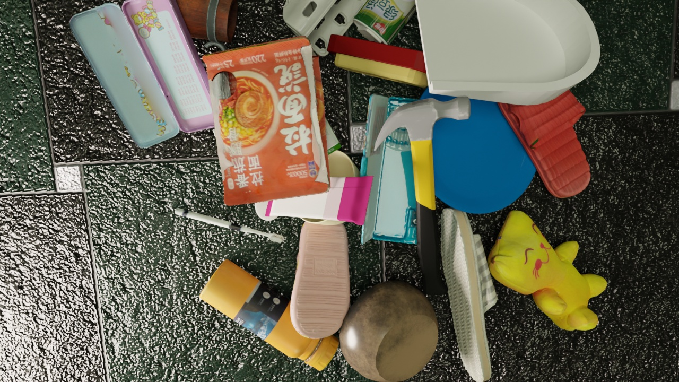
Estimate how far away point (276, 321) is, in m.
0.768
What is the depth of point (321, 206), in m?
0.708
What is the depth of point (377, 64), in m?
0.682
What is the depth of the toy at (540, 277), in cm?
76.4
